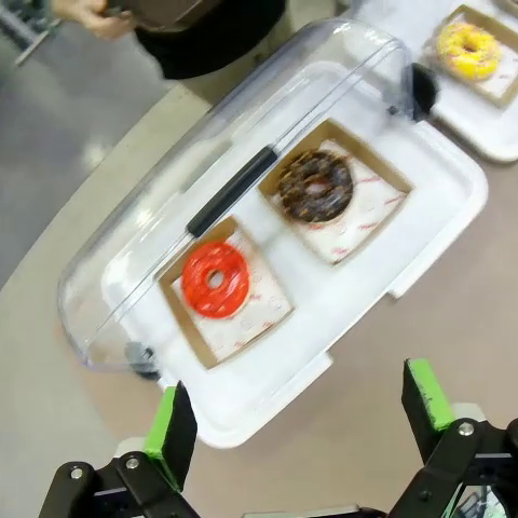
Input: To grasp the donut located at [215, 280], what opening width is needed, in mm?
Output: 83
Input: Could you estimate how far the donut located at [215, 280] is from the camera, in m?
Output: 0.472
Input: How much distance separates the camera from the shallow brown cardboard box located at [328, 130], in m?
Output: 0.470
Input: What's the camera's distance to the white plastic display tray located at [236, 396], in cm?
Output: 45.6
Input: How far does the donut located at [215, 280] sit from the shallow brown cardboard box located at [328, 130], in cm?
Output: 23.6
